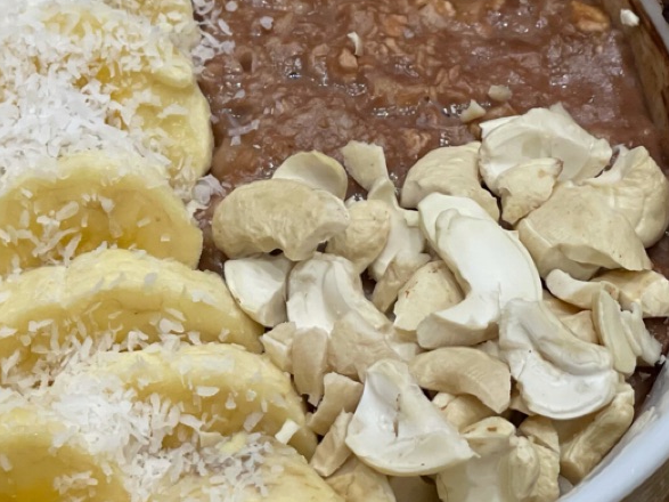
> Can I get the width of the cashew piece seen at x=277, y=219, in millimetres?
8 millimetres
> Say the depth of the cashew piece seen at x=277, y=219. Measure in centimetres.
25.4 centimetres
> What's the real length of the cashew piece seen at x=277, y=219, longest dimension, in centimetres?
1.6 centimetres
